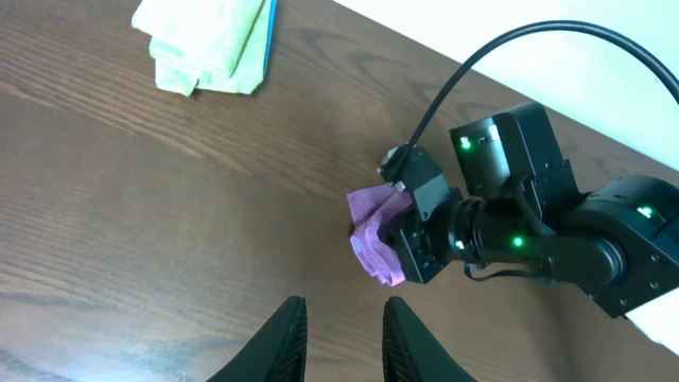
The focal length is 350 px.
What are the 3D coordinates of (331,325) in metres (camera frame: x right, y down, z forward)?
(-0.013, 0.158, 0.406)

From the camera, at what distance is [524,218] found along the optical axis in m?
0.26

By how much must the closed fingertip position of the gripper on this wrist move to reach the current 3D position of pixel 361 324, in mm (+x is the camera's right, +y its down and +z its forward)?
(24, 127, 322)

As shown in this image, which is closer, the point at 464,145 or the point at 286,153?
the point at 464,145

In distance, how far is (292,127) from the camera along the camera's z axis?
0.47 metres

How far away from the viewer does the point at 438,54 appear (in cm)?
63.1

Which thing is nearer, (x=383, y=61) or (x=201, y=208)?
(x=201, y=208)

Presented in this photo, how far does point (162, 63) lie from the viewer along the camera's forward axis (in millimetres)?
394

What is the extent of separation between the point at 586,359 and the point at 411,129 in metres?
0.44

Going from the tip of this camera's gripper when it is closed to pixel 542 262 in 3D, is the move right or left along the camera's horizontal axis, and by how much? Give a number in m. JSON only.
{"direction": "right", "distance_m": 0.136}

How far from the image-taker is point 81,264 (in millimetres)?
341

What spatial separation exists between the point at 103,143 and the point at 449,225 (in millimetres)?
383

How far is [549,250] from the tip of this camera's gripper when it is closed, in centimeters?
18.8

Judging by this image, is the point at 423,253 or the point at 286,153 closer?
the point at 423,253

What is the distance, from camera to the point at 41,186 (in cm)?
35.1

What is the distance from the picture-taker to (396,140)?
0.53m

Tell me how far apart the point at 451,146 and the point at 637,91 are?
0.40 m

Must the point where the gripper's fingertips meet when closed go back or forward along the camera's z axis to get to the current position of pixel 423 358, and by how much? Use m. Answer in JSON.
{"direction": "back", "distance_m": 0.034}

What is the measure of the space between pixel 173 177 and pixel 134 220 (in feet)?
0.20

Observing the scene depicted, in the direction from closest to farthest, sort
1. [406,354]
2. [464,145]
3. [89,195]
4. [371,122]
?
[406,354] → [464,145] → [89,195] → [371,122]

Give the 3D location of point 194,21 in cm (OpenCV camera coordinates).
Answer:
(-16.7, -19.1, 38.5)

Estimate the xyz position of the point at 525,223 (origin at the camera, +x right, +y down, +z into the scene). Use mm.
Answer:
(135, 23, 252)

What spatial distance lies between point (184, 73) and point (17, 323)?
29.5cm

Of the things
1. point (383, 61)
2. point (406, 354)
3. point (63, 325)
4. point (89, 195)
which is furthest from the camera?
point (383, 61)

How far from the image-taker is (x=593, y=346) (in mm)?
529

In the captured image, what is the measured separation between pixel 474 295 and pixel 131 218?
44.8cm

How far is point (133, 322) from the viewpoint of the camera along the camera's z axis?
0.34 metres
